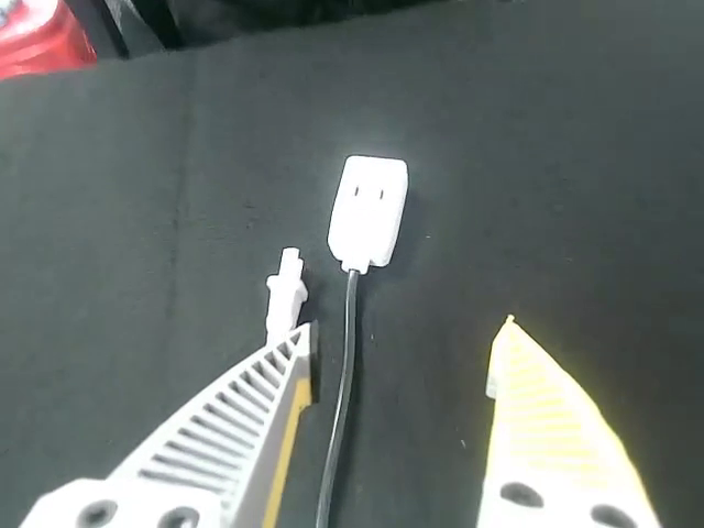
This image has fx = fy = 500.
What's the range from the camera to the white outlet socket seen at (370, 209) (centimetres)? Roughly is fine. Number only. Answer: 23
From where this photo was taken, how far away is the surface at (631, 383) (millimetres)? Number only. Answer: 198
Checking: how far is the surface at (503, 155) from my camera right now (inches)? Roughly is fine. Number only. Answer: 10
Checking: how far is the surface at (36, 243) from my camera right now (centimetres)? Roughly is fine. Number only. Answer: 26
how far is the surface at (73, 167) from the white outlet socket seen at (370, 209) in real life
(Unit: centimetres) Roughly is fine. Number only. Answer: 18
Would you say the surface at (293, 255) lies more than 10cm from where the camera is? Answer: Yes
